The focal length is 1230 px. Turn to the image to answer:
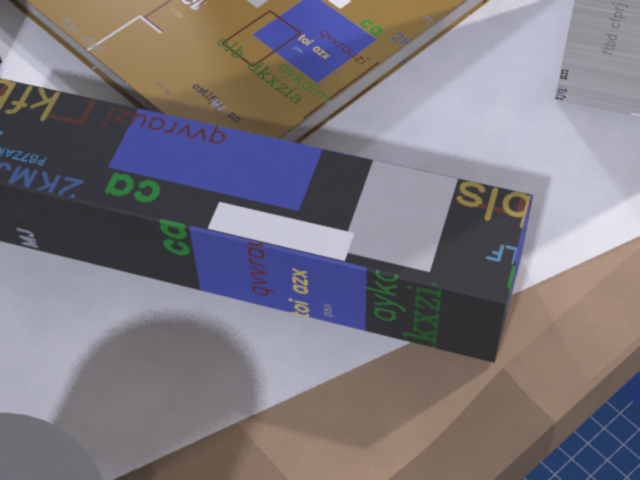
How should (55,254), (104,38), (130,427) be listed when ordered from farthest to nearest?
(104,38)
(55,254)
(130,427)

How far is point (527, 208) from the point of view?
38.7cm

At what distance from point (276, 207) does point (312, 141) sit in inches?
2.75

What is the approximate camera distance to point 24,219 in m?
0.412

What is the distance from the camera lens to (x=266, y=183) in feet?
1.297

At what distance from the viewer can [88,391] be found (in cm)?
39.4

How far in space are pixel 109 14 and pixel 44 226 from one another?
0.108 metres

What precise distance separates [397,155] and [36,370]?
150 millimetres

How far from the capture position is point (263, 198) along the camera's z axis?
0.392 m

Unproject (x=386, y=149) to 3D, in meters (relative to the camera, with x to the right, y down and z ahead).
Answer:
(0.024, -0.033, 0.451)

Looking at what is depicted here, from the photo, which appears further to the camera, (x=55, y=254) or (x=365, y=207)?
(x=55, y=254)

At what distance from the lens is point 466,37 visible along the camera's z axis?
48.3 centimetres

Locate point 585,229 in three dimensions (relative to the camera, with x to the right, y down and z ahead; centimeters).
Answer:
(9.3, -0.4, 42.7)

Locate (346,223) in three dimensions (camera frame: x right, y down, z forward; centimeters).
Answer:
(0.8, -0.5, 38.5)

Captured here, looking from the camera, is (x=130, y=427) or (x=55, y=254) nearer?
(x=130, y=427)

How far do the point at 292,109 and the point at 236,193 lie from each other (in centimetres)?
6.6

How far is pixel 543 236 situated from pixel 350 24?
115mm

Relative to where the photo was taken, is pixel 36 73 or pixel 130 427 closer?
pixel 130 427

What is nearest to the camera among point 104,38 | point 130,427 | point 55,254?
point 130,427

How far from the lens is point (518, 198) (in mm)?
390

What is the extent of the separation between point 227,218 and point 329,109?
8.8cm

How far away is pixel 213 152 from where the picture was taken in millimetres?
403

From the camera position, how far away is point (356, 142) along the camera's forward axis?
0.453 m
